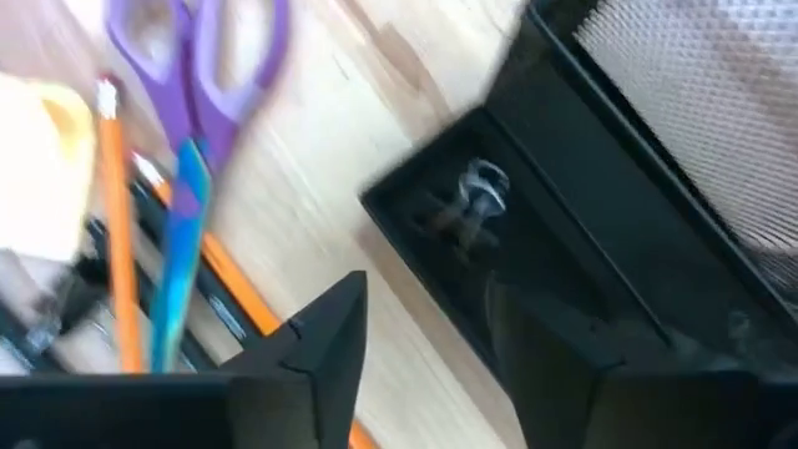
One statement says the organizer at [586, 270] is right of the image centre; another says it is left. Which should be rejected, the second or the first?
The second
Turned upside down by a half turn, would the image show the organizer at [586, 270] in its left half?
Yes
